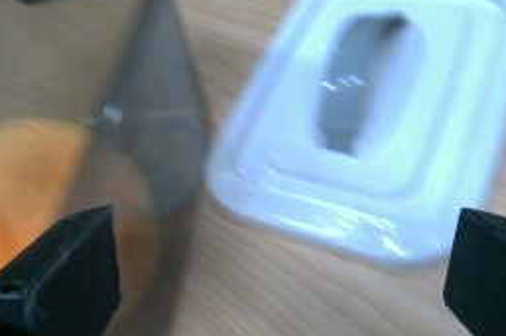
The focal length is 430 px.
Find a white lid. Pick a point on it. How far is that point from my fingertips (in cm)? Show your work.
Where the fingertips would meet: at (273, 236), depth: about 11.2 cm
White lid: at (371, 201), depth: about 25.7 cm
Ahead = object depth - fingertip depth = 25.7 - 11.2 = 14.5 cm
Right of the fingertips: about 7.0 cm
Down from the fingertips: about -1.3 cm
Straight-line distance = sqrt(ahead^2 + right^2 + down^2) = sqrt(14.5^2 + 7.0^2 + (-1.3)^2) = 16.2 cm
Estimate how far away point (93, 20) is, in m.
0.434
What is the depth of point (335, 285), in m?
0.238
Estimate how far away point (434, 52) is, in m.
0.300
